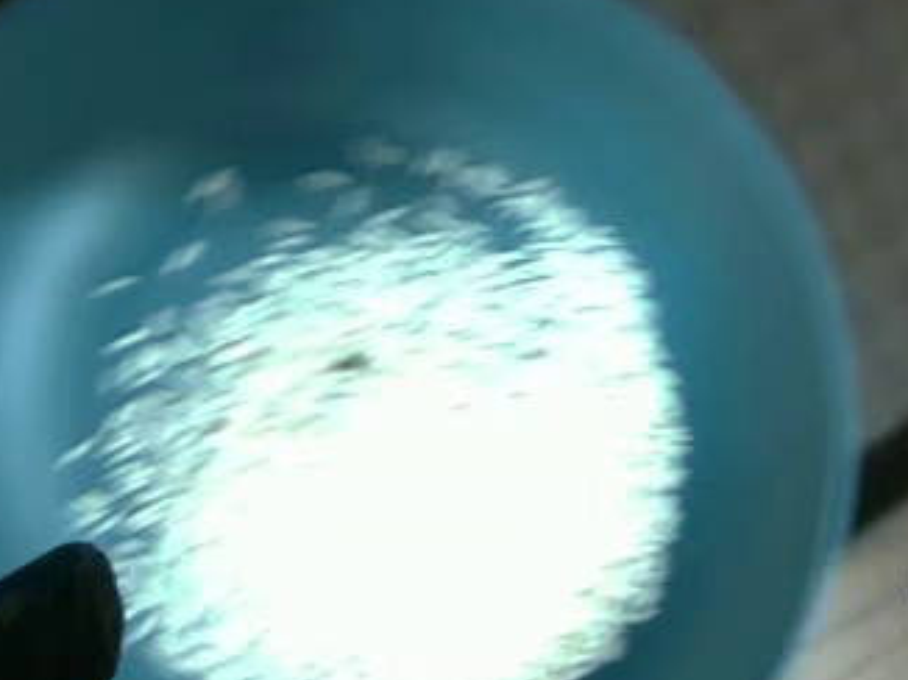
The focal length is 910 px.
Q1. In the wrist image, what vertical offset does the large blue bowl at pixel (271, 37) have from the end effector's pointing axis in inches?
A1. up by 1.2 inches

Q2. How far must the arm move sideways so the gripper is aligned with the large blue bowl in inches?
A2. left by 2.1 inches

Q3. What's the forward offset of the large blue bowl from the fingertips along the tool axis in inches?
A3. 4.8 inches

